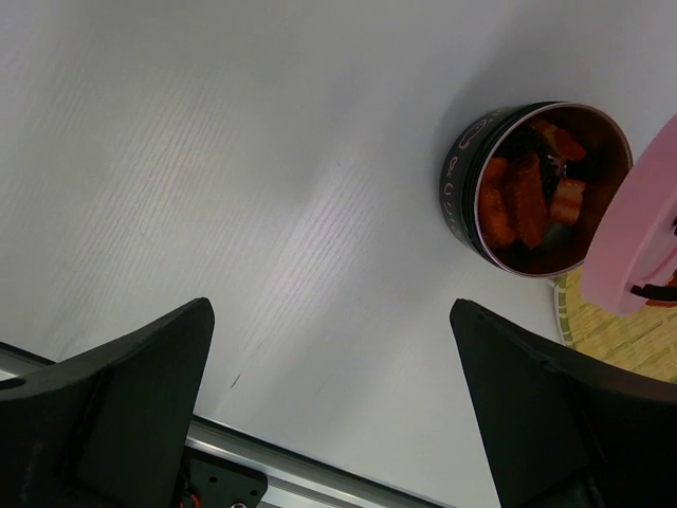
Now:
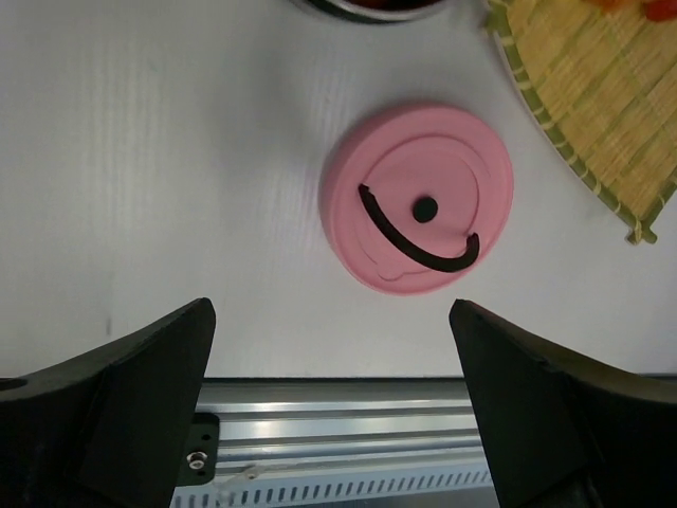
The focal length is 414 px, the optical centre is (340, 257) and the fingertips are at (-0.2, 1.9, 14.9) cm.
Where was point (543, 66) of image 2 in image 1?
[583, 335]
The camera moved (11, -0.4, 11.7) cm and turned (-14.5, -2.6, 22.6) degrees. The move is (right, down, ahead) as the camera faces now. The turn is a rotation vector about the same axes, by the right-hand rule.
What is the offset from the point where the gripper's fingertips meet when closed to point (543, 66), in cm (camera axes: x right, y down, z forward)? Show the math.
Same point in image 1: (583, 335)
Lens distortion: small
With the camera's turn undone = (583, 335) rotated by (14.5, 2.6, -22.6) degrees = (603, 125)
Shift in x = 603 - 543 = 60 px
Pixels from centre = 603 - 340 = 263 px
Depth = (focal length × move right - pixels from centre × move ahead) / shift = (414 × 11 - 263 × 11.7) / 60 = (4554 - 3077.1) / 60 = 1476.9 / 60 = 24.6 cm
Right of the camera ≈ 12.2 cm
Down from the camera ≈ -11.5 cm
From the fingertips = (right, down, depth) - fingertips = (12.2, -11.5, 24.6) - (-0.2, 1.9, 14.9) = (12.4, -13.4, 9.7) cm
Between the fingers? no
